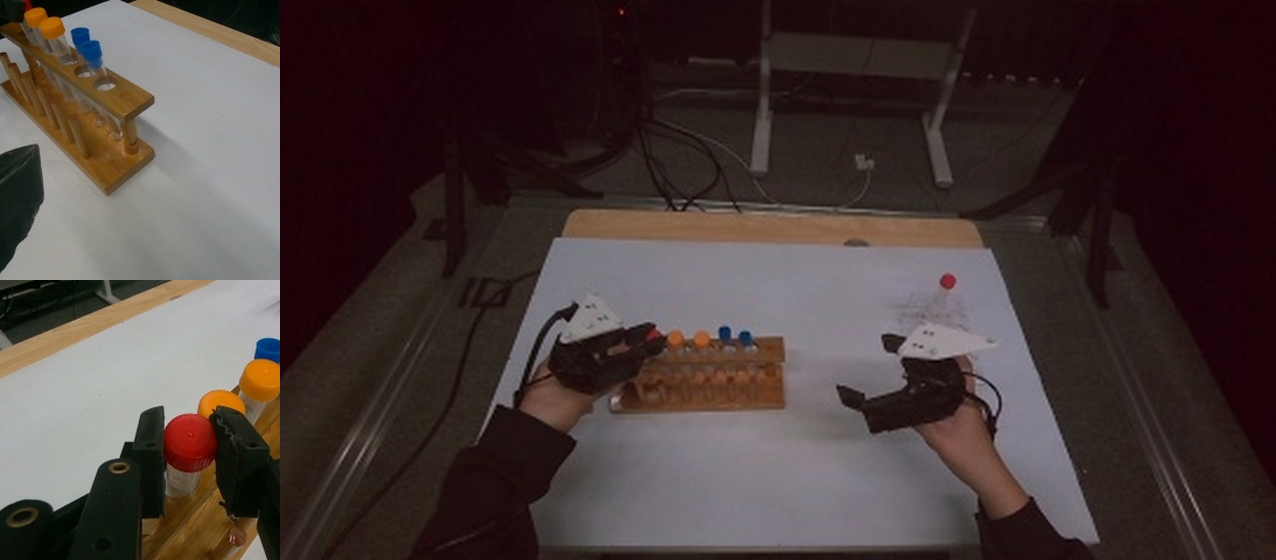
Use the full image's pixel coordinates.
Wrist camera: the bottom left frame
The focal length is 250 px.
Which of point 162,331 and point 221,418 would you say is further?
point 162,331

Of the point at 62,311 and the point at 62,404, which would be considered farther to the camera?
the point at 62,311

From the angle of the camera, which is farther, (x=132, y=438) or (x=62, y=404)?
(x=62, y=404)

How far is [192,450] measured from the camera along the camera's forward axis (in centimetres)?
8.1

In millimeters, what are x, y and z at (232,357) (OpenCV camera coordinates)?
(124, -84, 329)

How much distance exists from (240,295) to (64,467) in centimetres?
41.8

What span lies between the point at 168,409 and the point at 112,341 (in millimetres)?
157

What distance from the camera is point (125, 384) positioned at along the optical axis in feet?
1.022

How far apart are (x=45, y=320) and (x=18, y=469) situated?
1642mm

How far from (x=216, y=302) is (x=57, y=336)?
275mm

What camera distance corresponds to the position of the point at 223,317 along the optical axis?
39.5cm

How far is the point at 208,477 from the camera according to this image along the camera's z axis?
0.129 m

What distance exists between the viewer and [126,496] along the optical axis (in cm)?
6.1

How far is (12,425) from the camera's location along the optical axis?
28.4 cm

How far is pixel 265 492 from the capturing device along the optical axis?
0.070 m

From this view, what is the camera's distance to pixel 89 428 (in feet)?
0.892

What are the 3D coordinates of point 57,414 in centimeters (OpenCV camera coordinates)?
(-8.9, -0.6, 28.8)
